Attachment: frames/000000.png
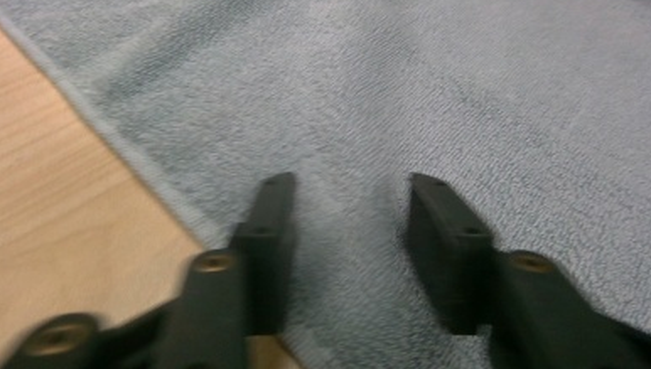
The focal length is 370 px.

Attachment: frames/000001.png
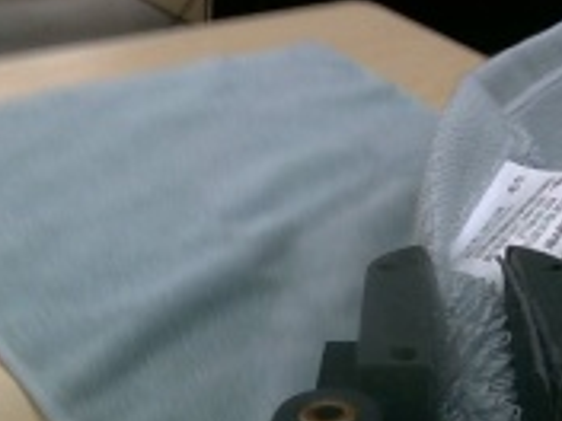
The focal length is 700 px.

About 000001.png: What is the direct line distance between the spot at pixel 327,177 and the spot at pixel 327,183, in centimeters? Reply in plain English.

The vector from the spot at pixel 327,177 to the spot at pixel 327,183 has a length of 0.8 centimetres.

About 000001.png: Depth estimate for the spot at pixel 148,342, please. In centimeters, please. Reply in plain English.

Along the camera's viewing axis, the spot at pixel 148,342 is 30.8 centimetres out.

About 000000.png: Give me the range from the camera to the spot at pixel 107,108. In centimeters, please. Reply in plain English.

The distance between the lens and the spot at pixel 107,108 is 11.0 centimetres.

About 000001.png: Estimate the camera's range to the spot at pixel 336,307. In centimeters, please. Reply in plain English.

Seen from the camera, the spot at pixel 336,307 lies at a depth of 34.1 centimetres.

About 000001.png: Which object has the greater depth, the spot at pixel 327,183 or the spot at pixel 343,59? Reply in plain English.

Between the spot at pixel 327,183 and the spot at pixel 343,59, the greater distance from the camera belongs to the spot at pixel 343,59.

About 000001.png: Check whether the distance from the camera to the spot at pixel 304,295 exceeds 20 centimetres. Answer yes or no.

Yes

